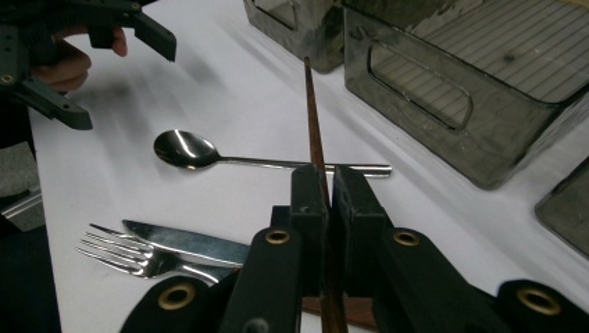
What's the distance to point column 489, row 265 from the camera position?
6.7 in
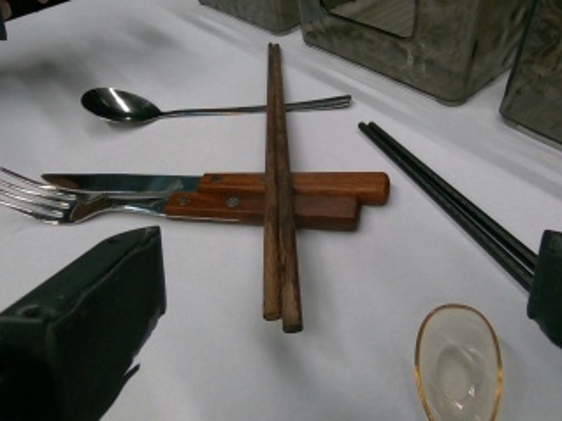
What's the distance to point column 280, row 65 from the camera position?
11.0 in
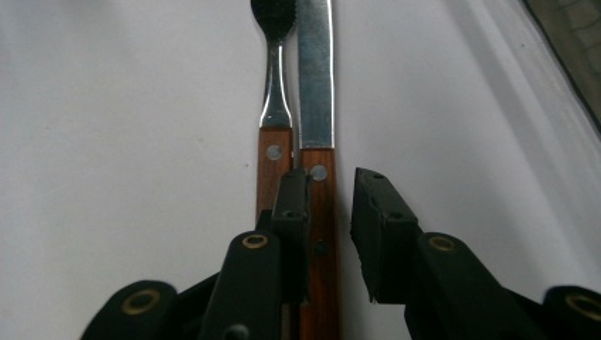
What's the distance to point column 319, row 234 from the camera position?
3.7 in
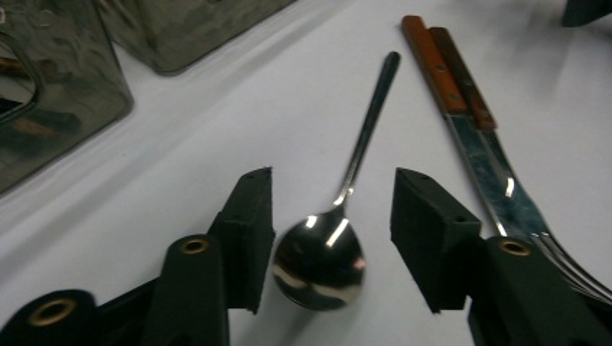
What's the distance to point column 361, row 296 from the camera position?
5.2 in
